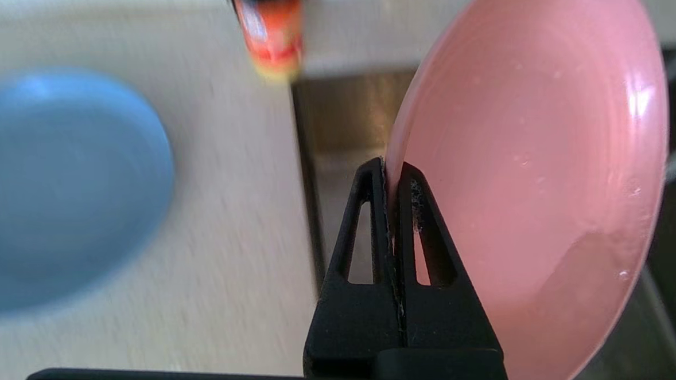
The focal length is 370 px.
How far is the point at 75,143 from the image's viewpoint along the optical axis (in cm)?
32.9

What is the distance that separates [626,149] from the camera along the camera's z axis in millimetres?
204

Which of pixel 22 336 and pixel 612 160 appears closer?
pixel 612 160

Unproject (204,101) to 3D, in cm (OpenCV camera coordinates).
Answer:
(-12.5, -8.3, 35.4)

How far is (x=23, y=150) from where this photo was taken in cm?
32.4

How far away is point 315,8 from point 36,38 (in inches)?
10.80

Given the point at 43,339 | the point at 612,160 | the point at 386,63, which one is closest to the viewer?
the point at 612,160

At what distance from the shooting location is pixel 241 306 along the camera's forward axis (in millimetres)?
293

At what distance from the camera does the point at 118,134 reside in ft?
1.097

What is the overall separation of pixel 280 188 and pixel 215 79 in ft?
0.427

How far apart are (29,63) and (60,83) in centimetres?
5.1

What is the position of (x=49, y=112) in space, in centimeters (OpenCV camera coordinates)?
(-25.7, -6.9, 33.6)

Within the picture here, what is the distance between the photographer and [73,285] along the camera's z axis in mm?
290

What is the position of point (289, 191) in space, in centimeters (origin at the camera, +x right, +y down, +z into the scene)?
(-4.2, 0.2, 33.1)

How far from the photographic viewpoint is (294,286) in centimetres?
30.1

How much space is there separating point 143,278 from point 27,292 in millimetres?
82

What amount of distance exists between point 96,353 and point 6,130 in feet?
0.685

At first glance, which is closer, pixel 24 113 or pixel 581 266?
pixel 581 266

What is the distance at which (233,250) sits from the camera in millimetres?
309

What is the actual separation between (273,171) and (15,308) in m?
0.215

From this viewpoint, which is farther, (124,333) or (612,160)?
(124,333)

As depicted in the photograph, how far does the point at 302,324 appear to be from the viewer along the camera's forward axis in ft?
0.951

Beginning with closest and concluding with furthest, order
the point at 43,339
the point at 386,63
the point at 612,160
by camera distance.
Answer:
the point at 612,160 < the point at 43,339 < the point at 386,63
